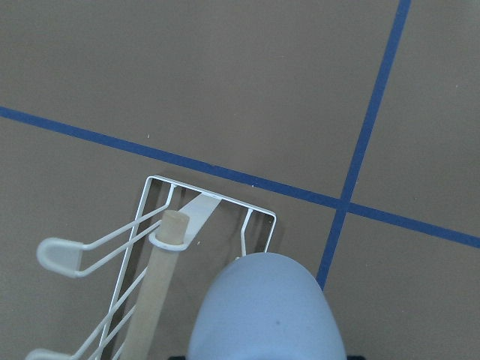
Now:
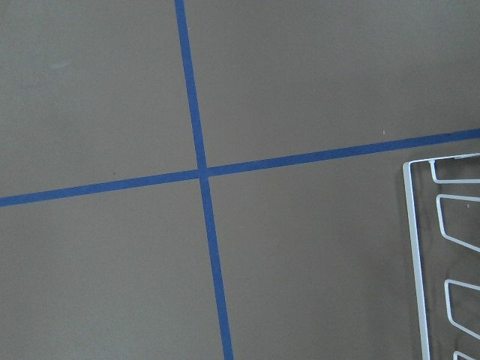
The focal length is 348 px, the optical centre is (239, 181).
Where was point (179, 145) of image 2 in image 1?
out of view
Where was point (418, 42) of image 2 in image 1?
[219, 57]
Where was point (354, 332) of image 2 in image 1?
[45, 309]
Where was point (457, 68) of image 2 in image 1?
[247, 102]
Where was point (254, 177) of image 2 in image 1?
[7, 125]
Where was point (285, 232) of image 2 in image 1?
[16, 191]
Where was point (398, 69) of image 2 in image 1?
[187, 77]
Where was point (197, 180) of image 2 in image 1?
out of view
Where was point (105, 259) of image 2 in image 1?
out of view
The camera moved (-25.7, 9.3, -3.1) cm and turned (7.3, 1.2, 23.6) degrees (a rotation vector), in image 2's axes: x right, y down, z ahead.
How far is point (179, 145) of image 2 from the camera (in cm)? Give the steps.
In image 1: out of view, so can't triangulate
Depth by eye: about 38.6 cm
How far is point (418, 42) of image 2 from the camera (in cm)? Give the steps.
In image 1: (219, 57)
Lens distortion: small
Without the rotation = (219, 57) rotated by (-7.3, -1.2, -23.6) degrees = (175, 123)
Parallax in x = 175 - 418 = -243 px
Pixels from centre = 175 - 239 = -64 px
Depth = (focal length * move right - pixels from centre * move ahead) / parallax = (348 * (-25.7) - (-64) * (-3.1)) / (-243) = (-8943.6 - 198.4) / (-243) = -9142 / (-243) = 37.6 cm
